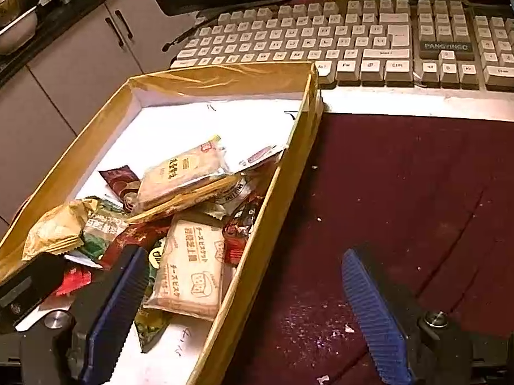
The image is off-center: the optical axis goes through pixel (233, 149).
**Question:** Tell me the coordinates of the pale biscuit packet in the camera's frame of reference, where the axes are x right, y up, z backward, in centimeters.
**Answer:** (-3.0, -6.5, -19.9)

